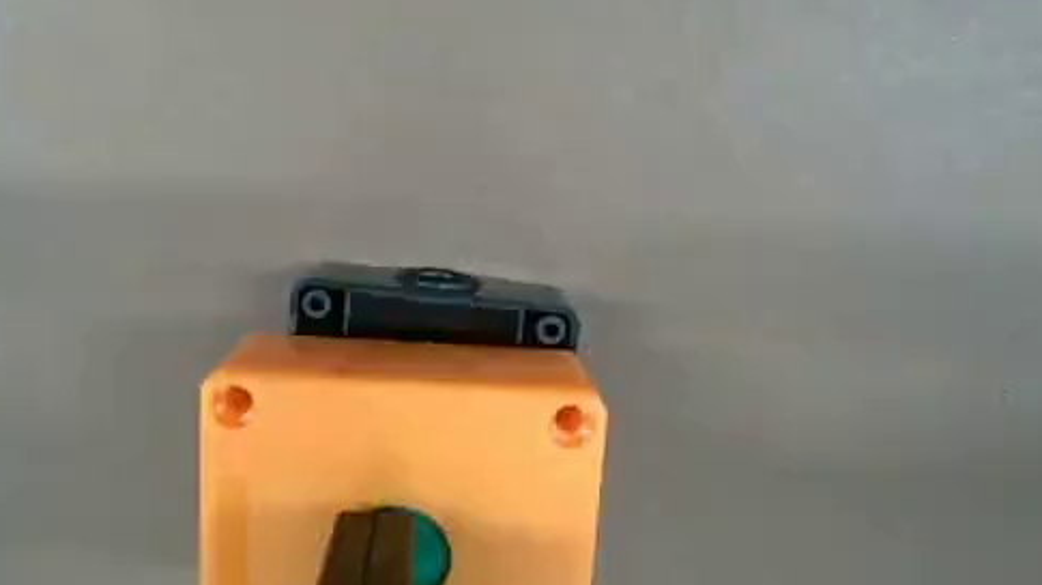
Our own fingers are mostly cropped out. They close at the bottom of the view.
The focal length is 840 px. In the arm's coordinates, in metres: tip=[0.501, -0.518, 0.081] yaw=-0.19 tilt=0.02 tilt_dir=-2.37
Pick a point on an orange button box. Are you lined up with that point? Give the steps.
Orange button box: at (400, 482)
Spot straight below the gripper: (402, 424)
Offset right in the picture ≈ 0.005 m
Offset up in the picture ≈ 0.013 m, after correcting for the viewing angle (in raw pixels, the point is below the landing spot)
Picture right, in the arm's axes = (cos(yaw), sin(yaw)) = (cos(-0.19), sin(-0.19)) = (0.982, -0.189)
Picture up, in the arm's axes = (-sin(yaw), cos(yaw)) = (0.189, 0.982)
Move = offset right * picture right + offset up * picture up = 0.005 * (0.982, -0.189) + 0.013 * (0.189, 0.982) = (0.007, 0.012) m
New position = tip + move = (0.501, -0.518) + (0.007, 0.012) = (0.508, -0.506) m
Distance to move = sqrt(0.007^2 + 0.012^2) = 0.014 m
Lined up (within 0.02 m)? 0.014 < 0.02, so yes
